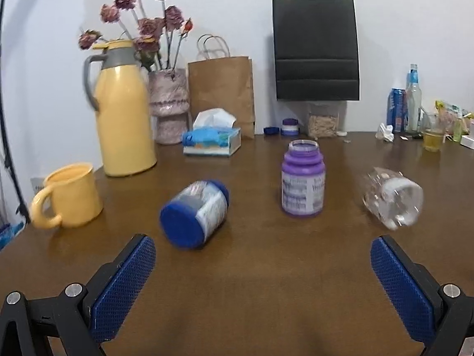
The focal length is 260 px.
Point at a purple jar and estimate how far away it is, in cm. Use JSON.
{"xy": [304, 169], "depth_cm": 33.3}
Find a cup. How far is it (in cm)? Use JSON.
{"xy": [71, 192], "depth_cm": 30.9}
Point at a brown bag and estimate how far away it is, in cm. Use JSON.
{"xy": [216, 81], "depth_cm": 77.2}
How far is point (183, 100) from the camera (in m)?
0.76
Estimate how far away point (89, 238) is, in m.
0.29
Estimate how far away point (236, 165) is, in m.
0.57
